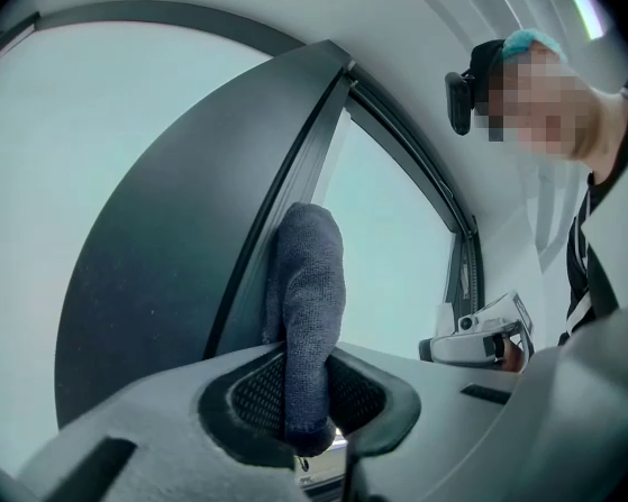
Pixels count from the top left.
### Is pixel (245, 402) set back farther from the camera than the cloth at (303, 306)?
no

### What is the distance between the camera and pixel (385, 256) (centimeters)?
It's about 43.2 cm away.

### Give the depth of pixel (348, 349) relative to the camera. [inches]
Around 3.5 in.

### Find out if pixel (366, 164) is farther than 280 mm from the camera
yes

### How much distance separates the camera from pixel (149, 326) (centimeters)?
Close to 6.4 cm.

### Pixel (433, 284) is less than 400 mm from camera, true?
no

